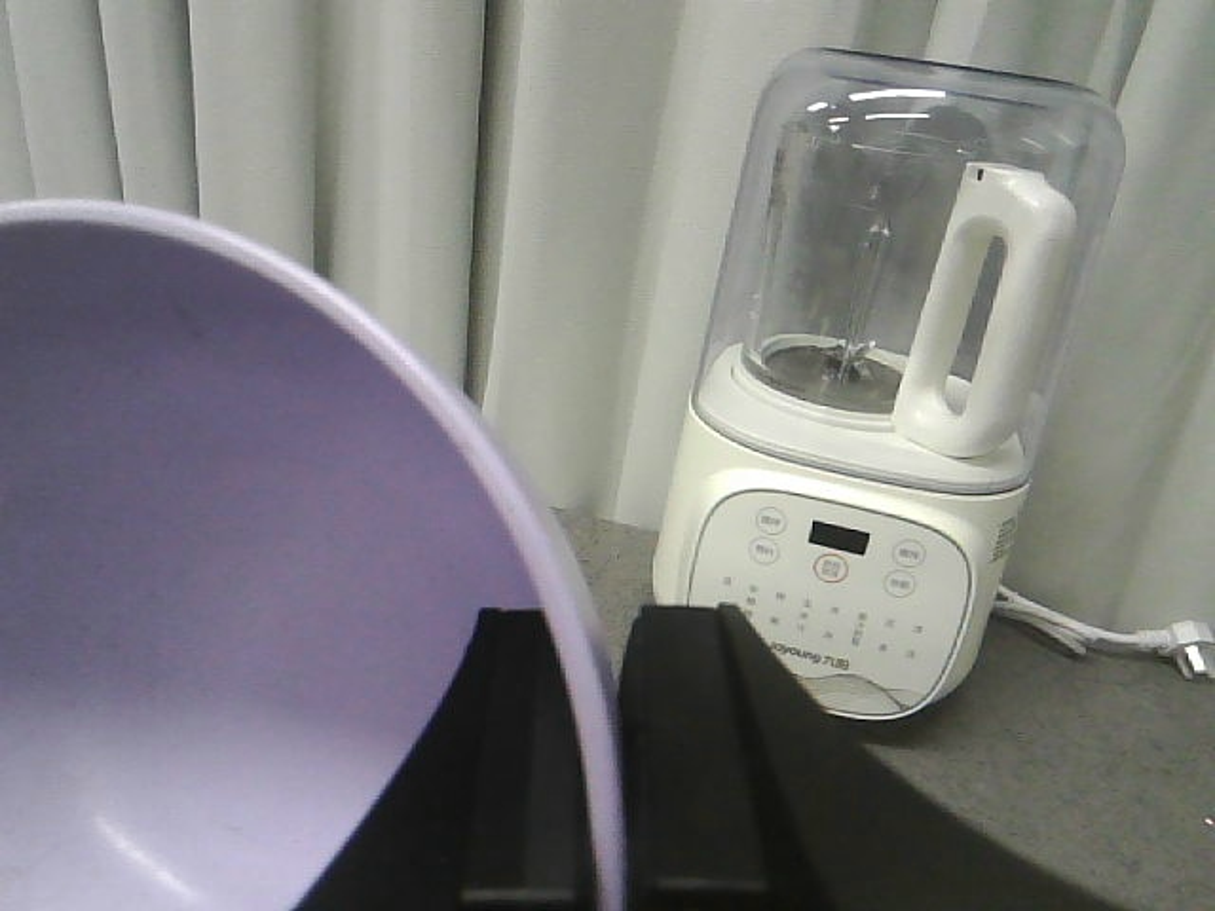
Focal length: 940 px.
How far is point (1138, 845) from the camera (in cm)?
50.7
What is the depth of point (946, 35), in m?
0.591
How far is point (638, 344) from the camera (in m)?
0.712
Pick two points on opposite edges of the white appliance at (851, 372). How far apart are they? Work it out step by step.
Physical size ≈ 19.8 cm
Edges: (709, 334), (1041, 423)
Size in the image = √((1041 − 709)² + (423 − 334)²) = 344 px
